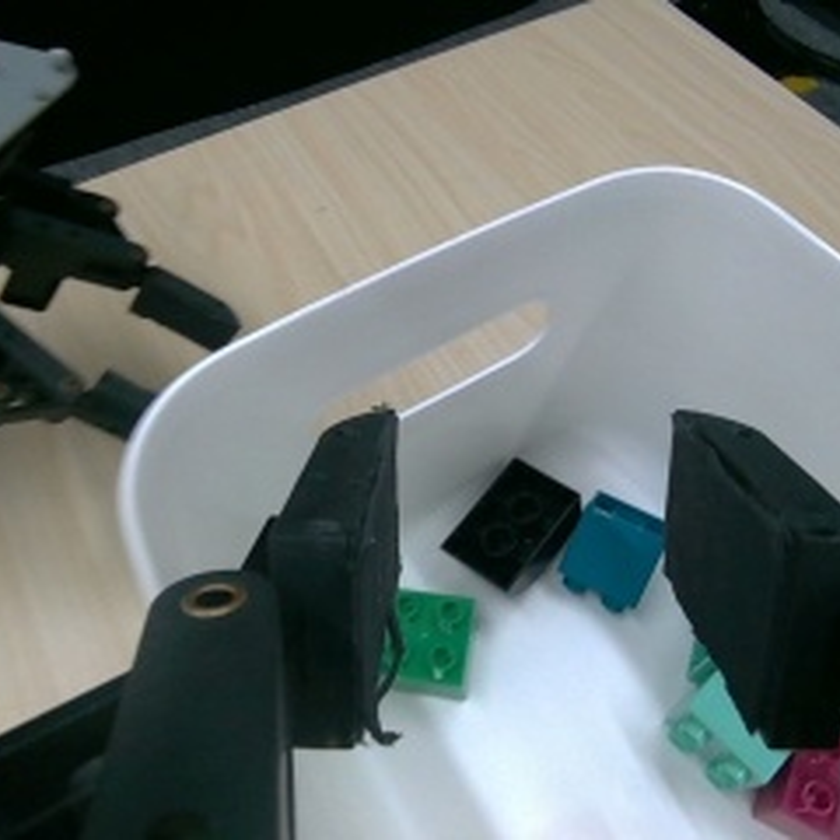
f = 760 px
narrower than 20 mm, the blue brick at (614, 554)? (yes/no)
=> no
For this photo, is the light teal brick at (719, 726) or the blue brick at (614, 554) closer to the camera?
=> the light teal brick
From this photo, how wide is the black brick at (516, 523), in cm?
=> About 4.6 cm across.
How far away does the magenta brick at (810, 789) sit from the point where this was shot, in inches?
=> 9.0 in from the camera.
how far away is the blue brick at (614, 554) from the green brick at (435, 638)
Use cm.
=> Around 7.1 cm.
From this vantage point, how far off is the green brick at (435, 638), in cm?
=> Its depth is about 26.6 cm.
